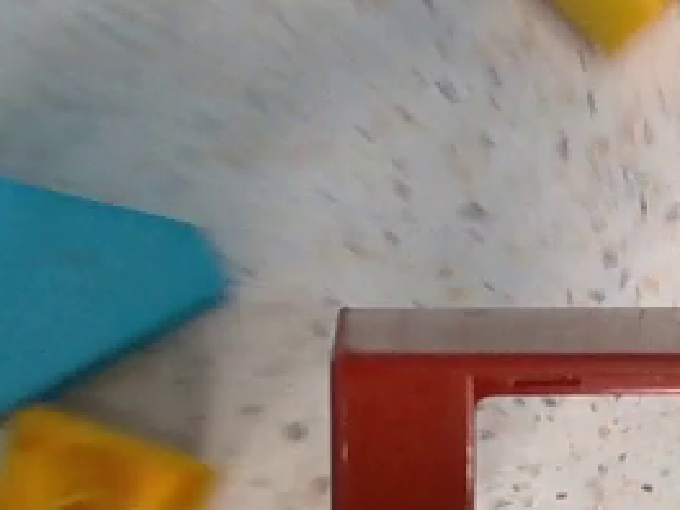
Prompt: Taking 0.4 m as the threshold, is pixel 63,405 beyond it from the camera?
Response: Nope.

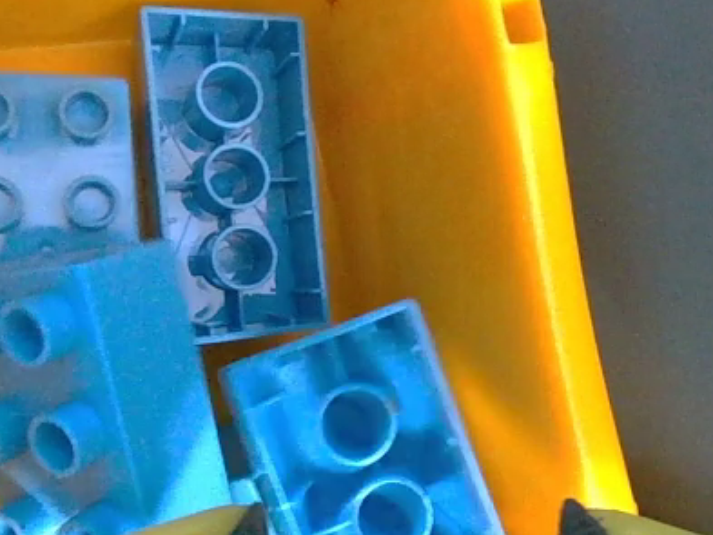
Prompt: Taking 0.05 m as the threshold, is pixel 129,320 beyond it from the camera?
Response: Yep.

